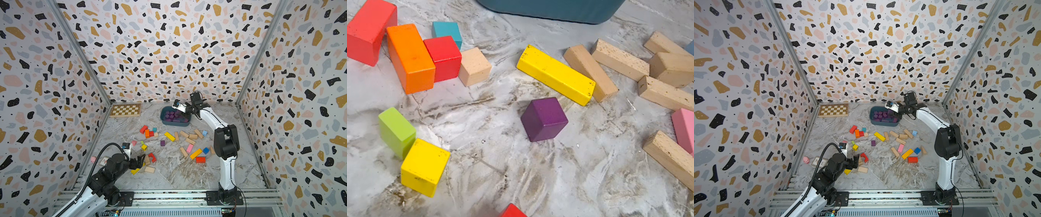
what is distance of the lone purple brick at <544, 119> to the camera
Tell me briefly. Estimated at 24.9 centimeters.
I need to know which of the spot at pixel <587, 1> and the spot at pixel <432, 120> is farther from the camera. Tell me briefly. That would be the spot at pixel <587, 1>.
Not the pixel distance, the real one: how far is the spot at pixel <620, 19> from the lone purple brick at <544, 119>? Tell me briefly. It comes to 29.4 centimeters.
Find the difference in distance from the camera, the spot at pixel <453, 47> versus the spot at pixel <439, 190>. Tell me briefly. My estimate is 5.7 centimeters.
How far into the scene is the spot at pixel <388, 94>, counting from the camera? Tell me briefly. Estimated at 23.3 centimeters.
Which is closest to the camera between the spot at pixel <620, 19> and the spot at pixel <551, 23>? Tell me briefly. That would be the spot at pixel <551, 23>.
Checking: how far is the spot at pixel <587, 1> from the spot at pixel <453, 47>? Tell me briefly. 21.1 centimeters or so.
